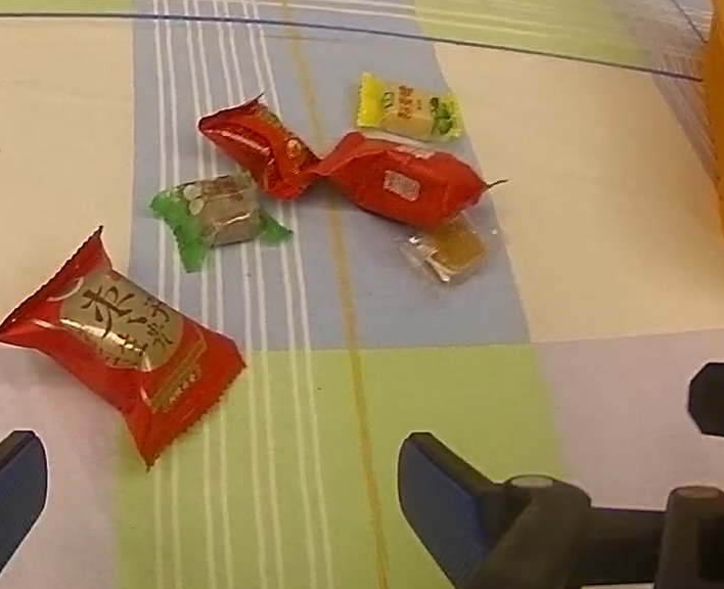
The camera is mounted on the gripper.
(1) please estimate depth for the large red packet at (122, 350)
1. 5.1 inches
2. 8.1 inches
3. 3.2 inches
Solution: 2
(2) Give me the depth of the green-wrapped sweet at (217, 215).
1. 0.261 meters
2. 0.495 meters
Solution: 1
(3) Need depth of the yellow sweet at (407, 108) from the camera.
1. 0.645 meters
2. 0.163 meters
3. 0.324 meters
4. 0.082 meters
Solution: 3
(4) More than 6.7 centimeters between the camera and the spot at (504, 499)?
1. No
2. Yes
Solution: 2
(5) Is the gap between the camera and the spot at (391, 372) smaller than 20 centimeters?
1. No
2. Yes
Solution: 1
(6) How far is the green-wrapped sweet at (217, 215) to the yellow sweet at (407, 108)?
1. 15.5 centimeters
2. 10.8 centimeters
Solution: 2
